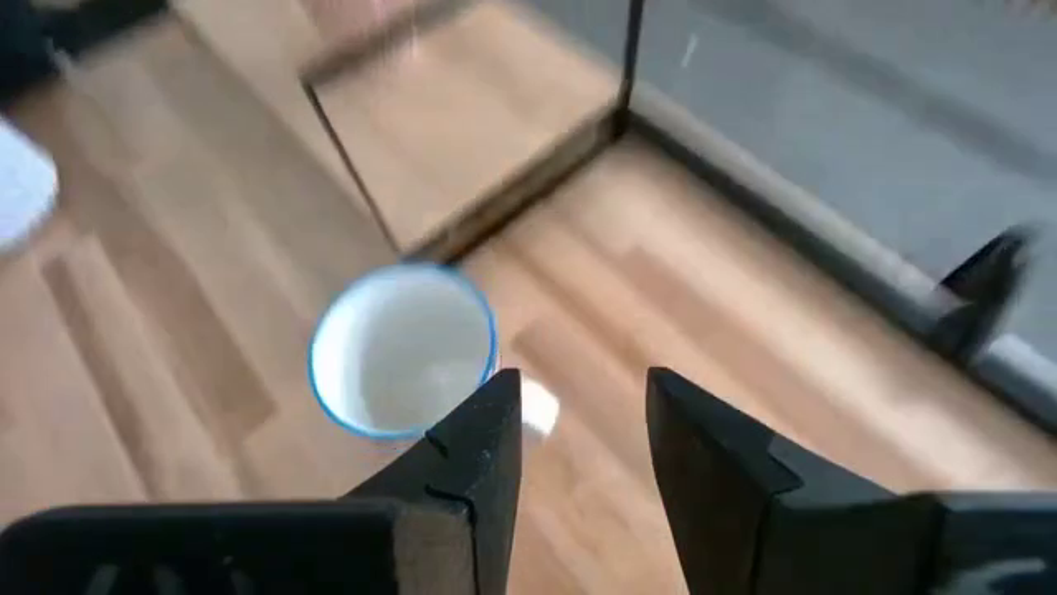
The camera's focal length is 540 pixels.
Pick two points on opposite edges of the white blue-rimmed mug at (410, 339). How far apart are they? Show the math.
True size ≈ 8.3 cm
Endpoints: (327, 413), (471, 285)
Size in the image = √((471 − 327)² + (413 − 285)²) = 193 px
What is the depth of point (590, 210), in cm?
38.9
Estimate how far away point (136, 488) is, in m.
0.32
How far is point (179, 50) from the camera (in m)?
0.51
